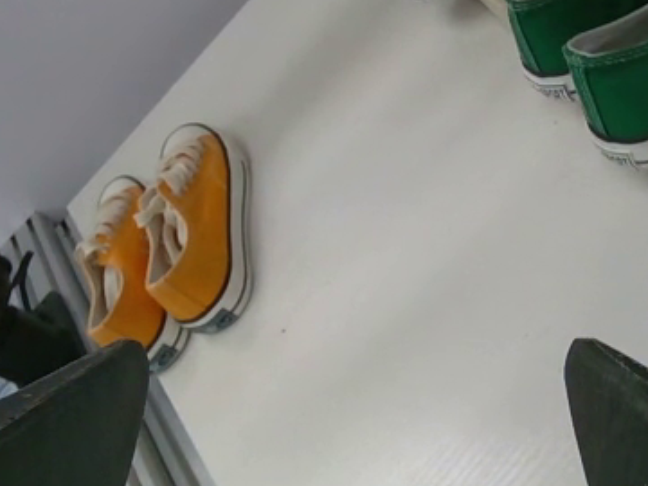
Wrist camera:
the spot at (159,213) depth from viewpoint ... 589 millimetres.
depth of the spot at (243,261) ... 575 millimetres.
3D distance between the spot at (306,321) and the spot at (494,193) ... 161 millimetres.
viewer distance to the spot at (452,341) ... 422 millimetres.
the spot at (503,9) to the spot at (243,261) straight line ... 281 millimetres.
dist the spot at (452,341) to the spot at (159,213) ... 283 millimetres.
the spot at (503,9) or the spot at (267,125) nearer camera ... The spot at (503,9).
